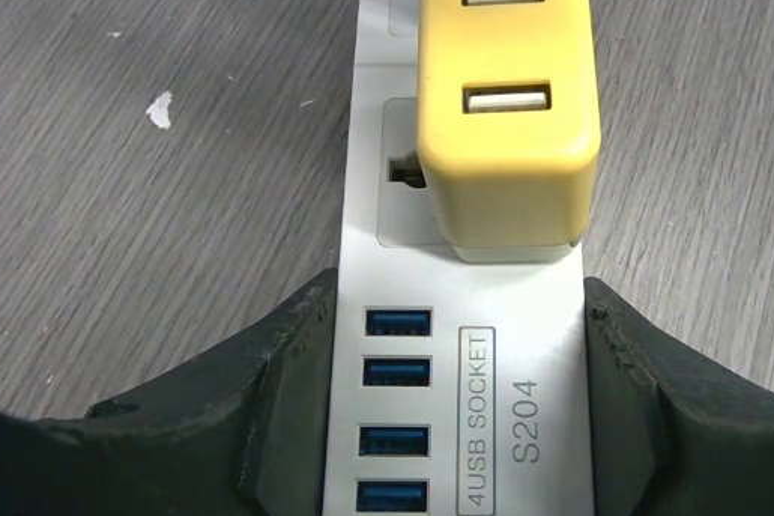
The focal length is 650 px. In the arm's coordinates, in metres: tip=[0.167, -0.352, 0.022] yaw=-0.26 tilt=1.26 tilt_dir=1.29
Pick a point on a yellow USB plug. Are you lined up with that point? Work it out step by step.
Yellow USB plug: pixel (507, 84)
Going straight down, the gripper lands at: (457, 291)
Error right in the picture ≈ 0.002 m
Error up in the picture ≈ 0.011 m
Picture right, in the arm's axes = (cos(yaw), sin(yaw)) = (cos(-0.26), sin(-0.26)) = (0.966, -0.257)
Picture up, in the arm's axes = (-sin(yaw), cos(yaw)) = (0.257, 0.966)
Move = error right × picture right + error up × picture up = 0.002 × (0.966, -0.257) + 0.011 × (0.257, 0.966) = (0.005, 0.010) m
Target = tip + move = (0.167, -0.352) + (0.005, 0.010) = (0.172, -0.342) m
Length of the move = √(0.005² + 0.010²) = 0.011 m
Lined up (within 0.02 m)? 0.011 < 0.02, so yes
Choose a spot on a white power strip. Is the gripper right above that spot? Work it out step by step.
White power strip: pixel (475, 503)
Going straight down, the gripper lands at: (457, 291)
Error right in the picture ≈ 0.001 m
Error up in the picture ≈ -0.044 m
Picture right, in the arm's axes = (cos(yaw), sin(yaw)) = (cos(-0.26), sin(-0.26)) = (0.966, -0.257)
Picture up, in the arm's axes = (-sin(yaw), cos(yaw)) = (0.257, 0.966)
Move = error right × picture right + error up × picture up = 0.001 × (0.966, -0.257) + (-0.044) × (0.257, 0.966) = (-0.010, -0.043) m
Target = tip + move = (0.167, -0.352) + (-0.010, -0.043) = (0.157, -0.395) m
Length of the move = √((-0.010)² + (-0.043)²) = 0.044 m
Lined up (within 0.02 m)? 0.044 ≥ 0.02, so no
